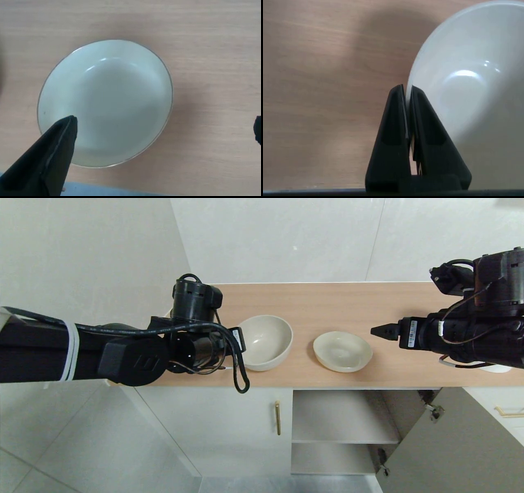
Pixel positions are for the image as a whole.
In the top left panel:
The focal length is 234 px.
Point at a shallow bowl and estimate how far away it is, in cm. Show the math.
Position in the image: (104, 103)
Opposite edges: (61, 59), (151, 143)
Apparent span = √((151 - 61)² + (143 - 59)²) = 123 px
True span ≈ 12.4 cm
Depth = focal length × true span / apparent span = 234 × 12.4 / 123 = 23.6 cm
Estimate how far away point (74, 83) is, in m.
0.248
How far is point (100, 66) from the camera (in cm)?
25.3
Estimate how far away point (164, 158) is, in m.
0.209
